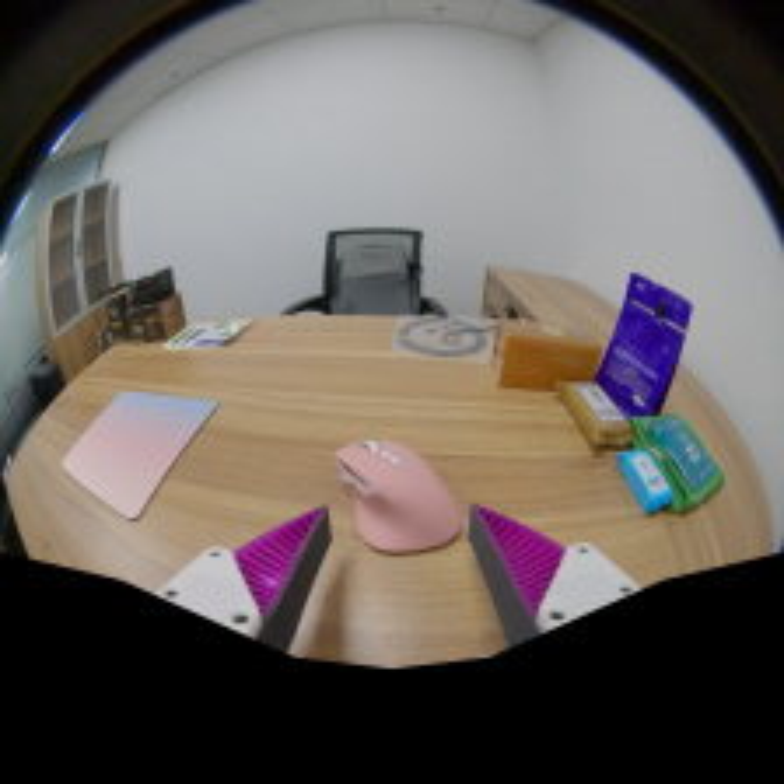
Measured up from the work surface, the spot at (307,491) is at 0 millimetres.
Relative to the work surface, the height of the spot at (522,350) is 56 millimetres.
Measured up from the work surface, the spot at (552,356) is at 52 millimetres.
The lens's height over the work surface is 214 millimetres.
